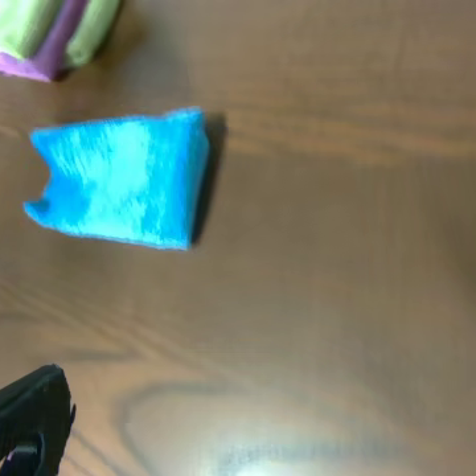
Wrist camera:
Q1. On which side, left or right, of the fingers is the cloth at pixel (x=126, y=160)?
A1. That's left.

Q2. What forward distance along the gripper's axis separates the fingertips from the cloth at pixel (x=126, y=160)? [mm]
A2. It's 272 millimeters.

